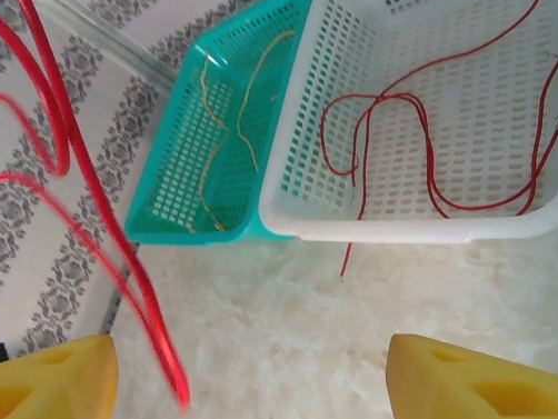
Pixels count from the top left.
- Range to the teal basket seen at (165,203)?
Options: 633 millimetres | 152 millimetres | 310 millimetres
- 633 millimetres
- From the camera's point of view, how much farther is the white basket seen at (327,87) than the point at (515,210)?
Options: 62 millimetres | 120 millimetres | 231 millimetres
- 120 millimetres
- At what distance from the camera does the point at (311,319) appear?
Options: 715 millimetres | 306 millimetres | 200 millimetres | 468 millimetres
- 468 millimetres
- What depth does the camera see the point at (169,330) at?
Options: 1225 millimetres | 618 millimetres
- 618 millimetres
- The point at (311,319) to the white basket seen at (327,87), how far?
Options: 253 millimetres | 509 millimetres
- 253 millimetres
- How far apart are the point at (396,58) and the teal basket seen at (165,203) in real space, point to point?
Options: 220 millimetres | 615 millimetres | 1027 millimetres | 368 millimetres
- 368 millimetres
- If you stretched a string from the point at (471,365) straight to the point at (260,225), how long would it be?
Options: 368 millimetres | 170 millimetres | 250 millimetres | 115 millimetres
- 368 millimetres
